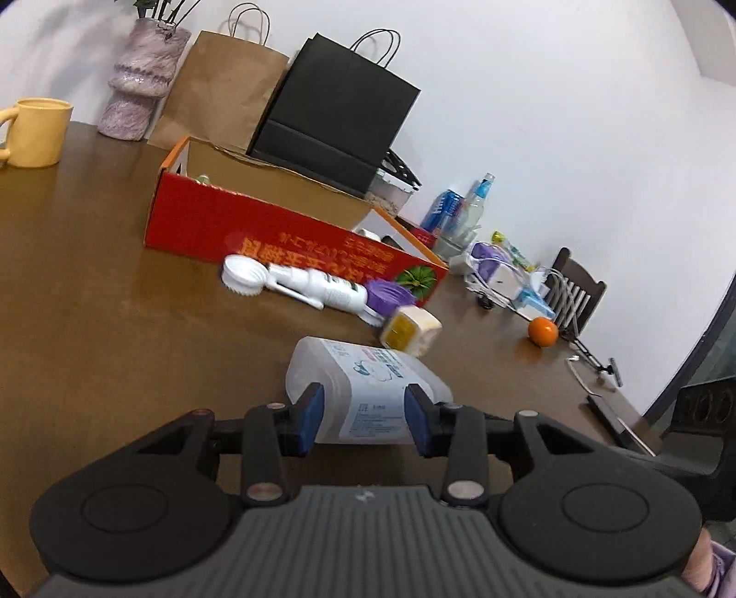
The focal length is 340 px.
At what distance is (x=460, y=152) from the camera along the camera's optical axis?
82.6cm

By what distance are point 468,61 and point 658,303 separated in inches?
51.63

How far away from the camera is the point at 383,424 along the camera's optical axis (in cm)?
16.5

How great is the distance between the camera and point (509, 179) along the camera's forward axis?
2.997 ft

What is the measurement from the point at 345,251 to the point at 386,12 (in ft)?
2.166

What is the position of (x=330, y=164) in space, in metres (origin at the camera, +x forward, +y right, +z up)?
(0.640, -0.072, 0.282)

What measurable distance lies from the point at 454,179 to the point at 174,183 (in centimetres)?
79.2

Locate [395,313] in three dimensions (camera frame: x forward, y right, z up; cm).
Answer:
(30.8, 2.5, -0.6)

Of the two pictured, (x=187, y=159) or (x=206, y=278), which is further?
(x=187, y=159)

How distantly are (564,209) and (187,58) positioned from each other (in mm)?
1218

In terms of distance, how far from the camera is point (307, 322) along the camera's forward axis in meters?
0.287

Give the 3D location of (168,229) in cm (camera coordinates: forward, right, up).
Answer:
(24.6, -16.6, 6.4)

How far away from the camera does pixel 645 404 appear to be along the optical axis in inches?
45.89

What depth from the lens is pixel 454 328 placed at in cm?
46.0

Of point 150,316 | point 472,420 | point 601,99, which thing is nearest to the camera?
point 472,420

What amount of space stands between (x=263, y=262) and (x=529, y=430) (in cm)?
27.0

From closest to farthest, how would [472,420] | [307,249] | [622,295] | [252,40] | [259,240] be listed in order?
[472,420] < [259,240] < [307,249] < [252,40] < [622,295]

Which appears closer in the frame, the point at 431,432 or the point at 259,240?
the point at 431,432

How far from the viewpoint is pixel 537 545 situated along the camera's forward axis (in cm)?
4.1

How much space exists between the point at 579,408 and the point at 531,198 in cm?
75.5

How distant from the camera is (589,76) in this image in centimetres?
76.9

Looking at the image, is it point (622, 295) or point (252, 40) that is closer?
point (252, 40)

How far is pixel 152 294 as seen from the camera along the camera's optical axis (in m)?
0.210
